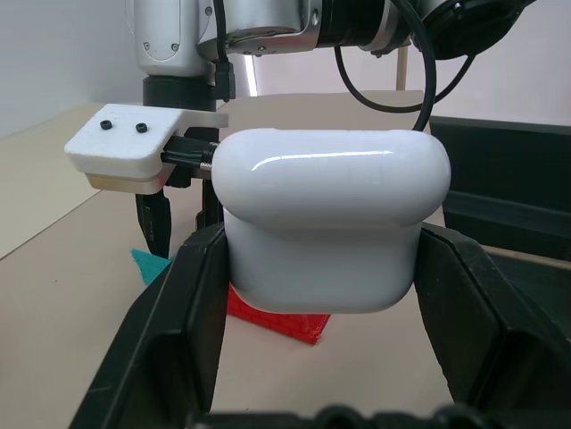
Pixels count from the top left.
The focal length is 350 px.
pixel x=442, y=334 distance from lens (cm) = 7.7
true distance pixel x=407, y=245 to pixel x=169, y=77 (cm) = 18.7
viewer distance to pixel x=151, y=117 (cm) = 18.1
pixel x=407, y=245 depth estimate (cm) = 8.5
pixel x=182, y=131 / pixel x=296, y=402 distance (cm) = 15.3
